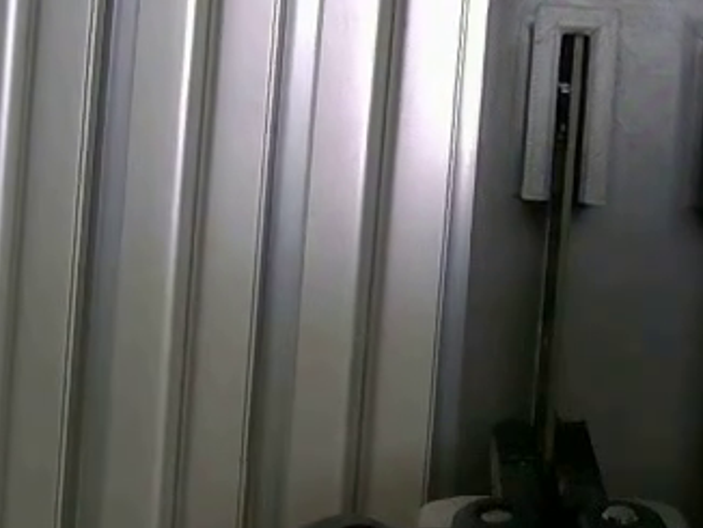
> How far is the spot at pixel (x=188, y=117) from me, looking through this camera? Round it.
It's about 19 cm away.
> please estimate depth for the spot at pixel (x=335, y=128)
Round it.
Estimated at 18 cm.
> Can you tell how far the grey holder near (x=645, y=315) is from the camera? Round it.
Somewhere near 17 cm.
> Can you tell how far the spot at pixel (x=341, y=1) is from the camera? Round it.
Looks like 18 cm.
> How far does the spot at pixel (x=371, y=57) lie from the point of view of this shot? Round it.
Maybe 18 cm.
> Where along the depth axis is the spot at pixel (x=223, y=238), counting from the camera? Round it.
The depth is 19 cm.
